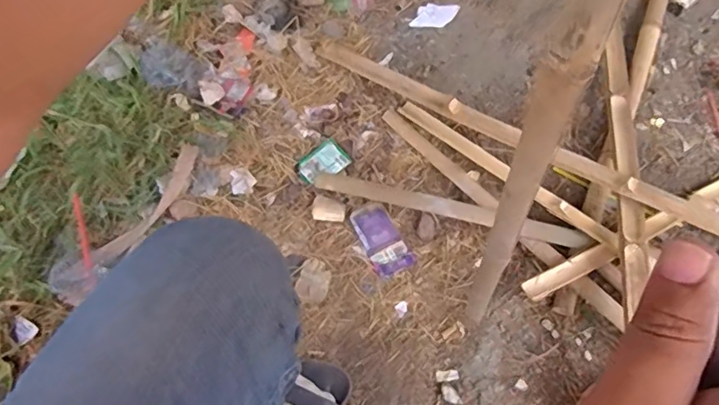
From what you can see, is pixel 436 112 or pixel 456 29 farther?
pixel 456 29

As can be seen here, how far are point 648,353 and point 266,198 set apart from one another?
0.826m

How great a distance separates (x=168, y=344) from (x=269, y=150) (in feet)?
2.009

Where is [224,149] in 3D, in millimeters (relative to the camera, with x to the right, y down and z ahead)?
(-241, -96, 985)

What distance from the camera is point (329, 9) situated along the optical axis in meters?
1.120

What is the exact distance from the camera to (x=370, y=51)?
109.4 centimetres

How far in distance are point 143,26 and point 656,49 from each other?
1.007 m

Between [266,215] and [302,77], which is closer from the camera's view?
[266,215]

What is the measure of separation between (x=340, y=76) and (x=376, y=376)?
562 mm

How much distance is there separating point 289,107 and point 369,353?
47.5 cm

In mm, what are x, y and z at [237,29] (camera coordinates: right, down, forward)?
(-238, -339, 1076)

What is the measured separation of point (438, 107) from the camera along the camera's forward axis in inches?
39.36

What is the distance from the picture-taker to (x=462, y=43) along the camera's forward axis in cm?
111.4

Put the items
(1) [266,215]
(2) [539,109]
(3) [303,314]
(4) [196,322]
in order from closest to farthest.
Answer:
1. (2) [539,109]
2. (4) [196,322]
3. (3) [303,314]
4. (1) [266,215]

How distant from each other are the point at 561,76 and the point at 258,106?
77.5cm

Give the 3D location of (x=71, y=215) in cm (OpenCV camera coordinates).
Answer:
(-46.2, 2.2, 88.7)

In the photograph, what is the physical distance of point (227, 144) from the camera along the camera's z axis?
989 millimetres

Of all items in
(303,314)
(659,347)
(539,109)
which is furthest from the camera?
(303,314)

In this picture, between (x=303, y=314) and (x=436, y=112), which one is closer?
(x=303, y=314)

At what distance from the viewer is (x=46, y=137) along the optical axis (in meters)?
0.934

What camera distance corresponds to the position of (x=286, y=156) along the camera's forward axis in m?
0.994

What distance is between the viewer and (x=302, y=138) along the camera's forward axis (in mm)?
1014

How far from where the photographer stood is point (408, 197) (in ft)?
3.026
